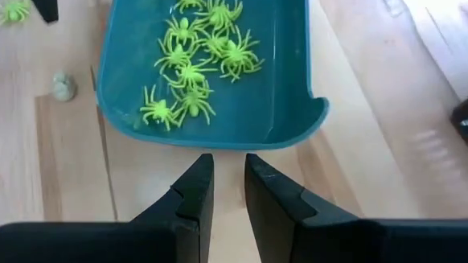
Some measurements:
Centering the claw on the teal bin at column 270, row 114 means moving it 2.8 centimetres right and 0.3 centimetres up.
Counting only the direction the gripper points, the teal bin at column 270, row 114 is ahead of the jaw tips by 6.2 centimetres.
